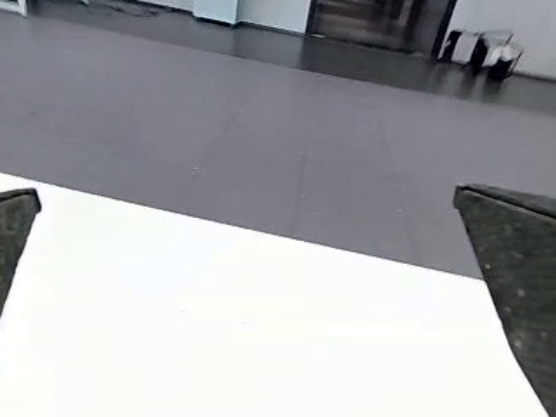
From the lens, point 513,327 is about 7.9cm away.
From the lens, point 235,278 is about 41.2cm away.
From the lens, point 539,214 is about 7.2cm away.
